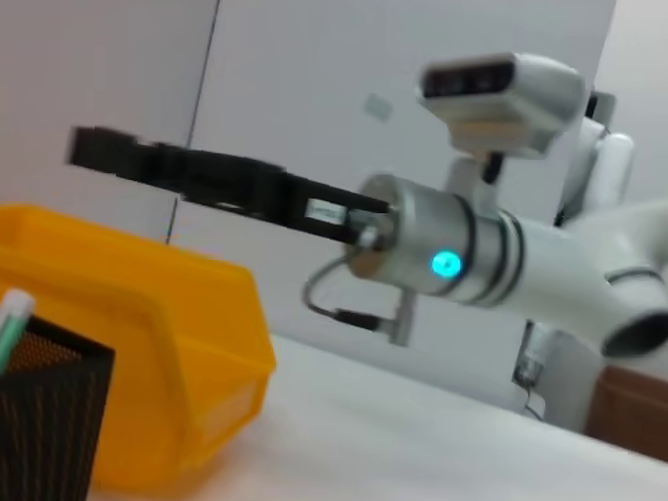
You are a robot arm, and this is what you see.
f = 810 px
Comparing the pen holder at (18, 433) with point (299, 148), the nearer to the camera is the pen holder at (18, 433).
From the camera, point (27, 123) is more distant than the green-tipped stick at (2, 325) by 27.3 centimetres.
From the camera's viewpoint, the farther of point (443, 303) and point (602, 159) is point (602, 159).
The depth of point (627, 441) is 251.2 centimetres.
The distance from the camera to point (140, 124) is 81.0 centimetres.
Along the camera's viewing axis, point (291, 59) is 87.3 centimetres out.
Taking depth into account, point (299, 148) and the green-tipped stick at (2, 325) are 54.7 centimetres apart.
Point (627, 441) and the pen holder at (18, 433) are 246.8 centimetres apart.
